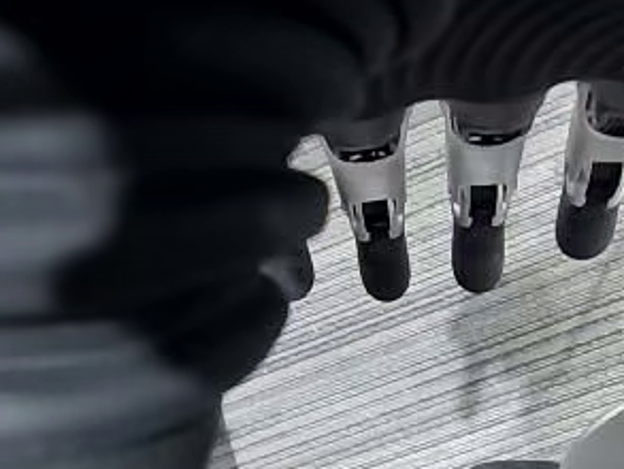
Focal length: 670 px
What's the distance to the spot at (495, 180) from the camera position? Reply in plain English. From the viewpoint of this photo, the spot at (495, 180) is 19.8 centimetres away.
For my depth test, please say which of the spot at (597, 26) and the spot at (435, 337) is the farther object. Reply in plain English. In this photo, of the spot at (597, 26) and the spot at (435, 337), the more distant one is the spot at (435, 337).
Is the spot at (565, 357) nearer the camera than the spot at (331, 52), or is it the reverse? Reply in plain English. Checking the spot at (565, 357) against the spot at (331, 52), the one with less depth is the spot at (331, 52).
Less than 100 centimetres from the camera: is that where the spot at (478, 310) is? Yes.
What depth does the camera see the spot at (569, 361) at? Reply in plain English. The depth of the spot at (569, 361) is 56.4 centimetres.
Tell me how far it is between the spot at (331, 52) and the spot at (569, 361). Reply in plain English. Going straight from the spot at (331, 52) to the spot at (569, 361) covers 55.6 centimetres.
What distance separates the spot at (435, 337) from the spot at (597, 26)? Reply in plain English. As the crow flies, the spot at (435, 337) to the spot at (597, 26) is 50.9 centimetres.
Distance between the spot at (565, 357) and the spot at (495, 180) please
Reply in plain English. The actual distance between the spot at (565, 357) and the spot at (495, 180) is close to 42.4 centimetres.
